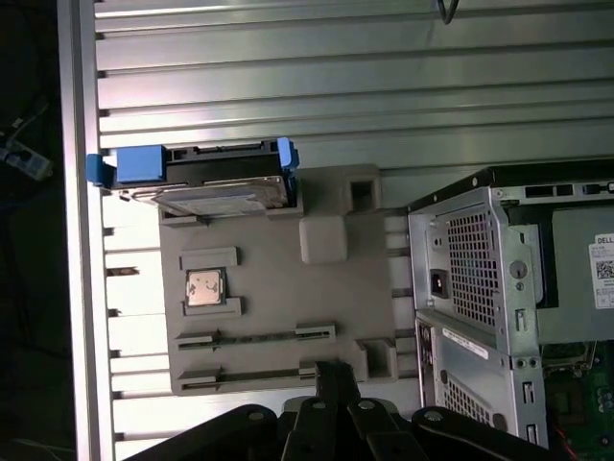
Question: For my lab report, what is the width of the processor chip @ (205,283)? Use m. Return JSON.
Answer: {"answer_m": 0.034}

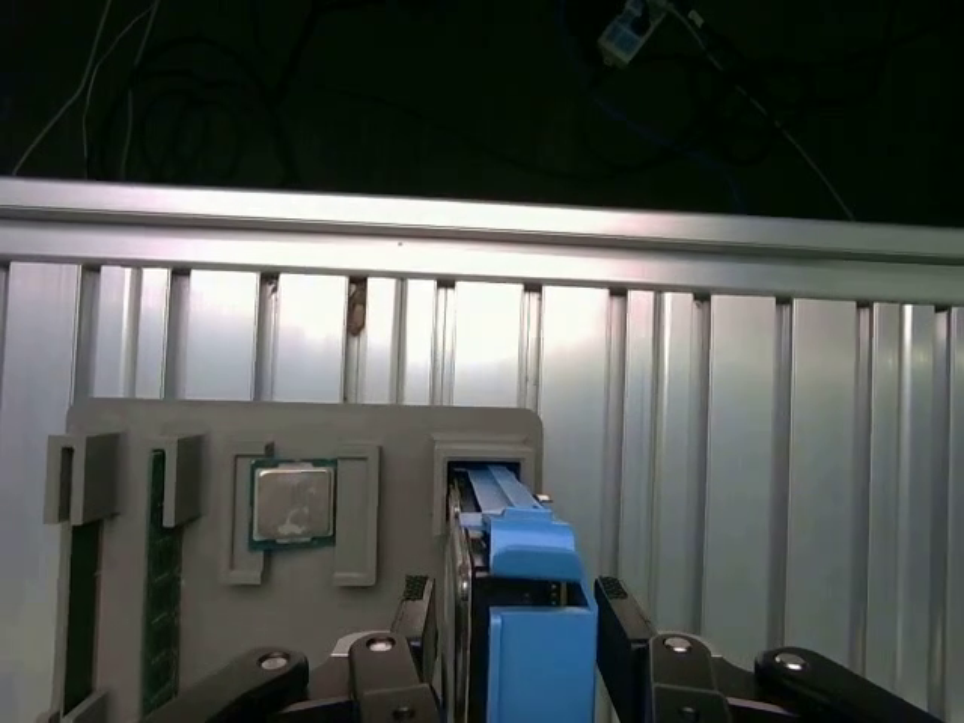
Question: For my lab report, what is the width of the square chip? Use m. Return JSON.
Answer: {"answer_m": 0.033}

